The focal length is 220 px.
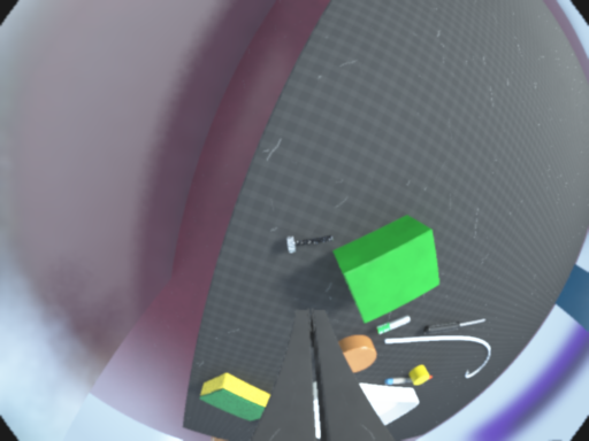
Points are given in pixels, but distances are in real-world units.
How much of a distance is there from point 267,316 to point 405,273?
0.154 m

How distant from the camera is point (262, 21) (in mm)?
652

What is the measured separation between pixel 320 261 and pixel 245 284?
81mm

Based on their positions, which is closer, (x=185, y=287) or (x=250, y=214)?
(x=250, y=214)

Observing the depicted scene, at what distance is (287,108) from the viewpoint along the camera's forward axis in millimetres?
169

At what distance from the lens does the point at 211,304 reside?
0.225m

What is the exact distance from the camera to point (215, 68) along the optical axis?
0.567 meters

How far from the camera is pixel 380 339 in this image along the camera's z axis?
253 millimetres

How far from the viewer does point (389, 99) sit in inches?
6.57

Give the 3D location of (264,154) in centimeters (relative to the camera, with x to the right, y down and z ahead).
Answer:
(-2.6, -5.6, 18.0)

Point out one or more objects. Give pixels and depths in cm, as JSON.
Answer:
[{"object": "pen", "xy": [399, 380], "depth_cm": 28.5}, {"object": "bolt", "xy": [304, 241], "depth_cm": 19.6}, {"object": "cylinder", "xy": [358, 351], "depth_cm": 22.7}, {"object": "sponge", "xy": [235, 396], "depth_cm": 23.9}, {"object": "block", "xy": [389, 267], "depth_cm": 16.5}, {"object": "battery", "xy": [392, 324], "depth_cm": 23.4}]

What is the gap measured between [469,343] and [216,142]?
1014 mm

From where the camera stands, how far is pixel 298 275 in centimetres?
21.6

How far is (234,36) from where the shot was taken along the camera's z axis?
53.8 centimetres

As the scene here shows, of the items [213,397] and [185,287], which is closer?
[213,397]

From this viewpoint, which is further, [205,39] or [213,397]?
[205,39]

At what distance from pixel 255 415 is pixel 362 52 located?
510 millimetres

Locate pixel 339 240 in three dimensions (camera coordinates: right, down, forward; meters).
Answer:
(0.043, 0.019, 0.206)
